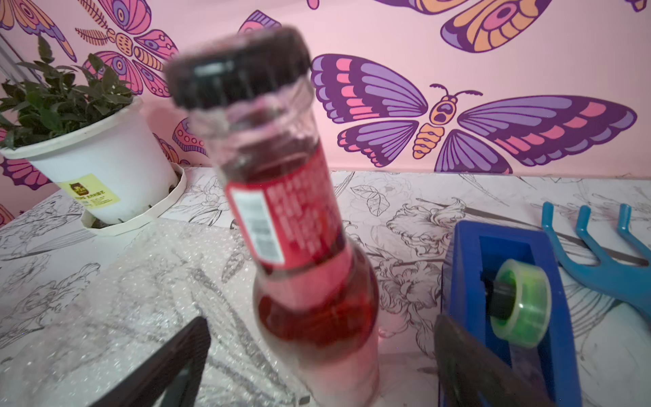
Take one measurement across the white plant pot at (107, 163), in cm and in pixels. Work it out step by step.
Physical size ≈ 14.6 cm
Edges: (75, 130), (110, 224)
Apparent size = √((110 − 75)² + (224 − 130)²) = 100 px
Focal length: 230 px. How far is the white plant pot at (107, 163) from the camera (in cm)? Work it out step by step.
Distance = focal length × physical size / apparent size = 230 × 14.6 / 100 = 33.6 cm
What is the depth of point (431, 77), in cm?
28.9
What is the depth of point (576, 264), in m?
0.202
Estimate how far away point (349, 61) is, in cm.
30.5
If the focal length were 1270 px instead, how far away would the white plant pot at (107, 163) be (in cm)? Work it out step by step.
Distance = focal length × physical size / apparent size = 1270 × 14.6 / 100 = 185.4 cm
